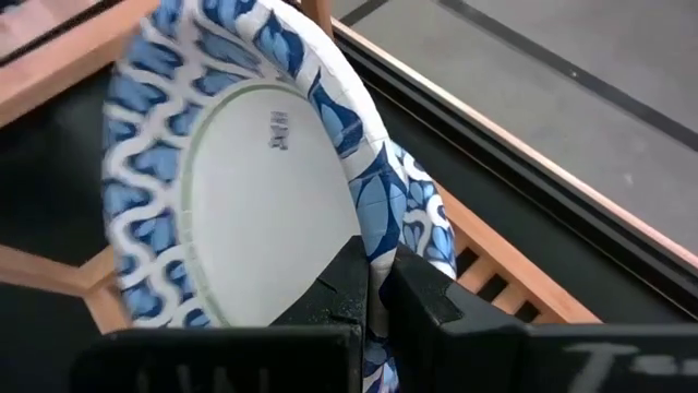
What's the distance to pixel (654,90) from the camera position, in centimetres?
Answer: Approx. 138.5 cm
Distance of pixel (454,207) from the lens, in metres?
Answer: Approx. 0.261 m
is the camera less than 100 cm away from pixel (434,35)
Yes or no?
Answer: No
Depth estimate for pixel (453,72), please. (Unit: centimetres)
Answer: Approx. 149.6 cm
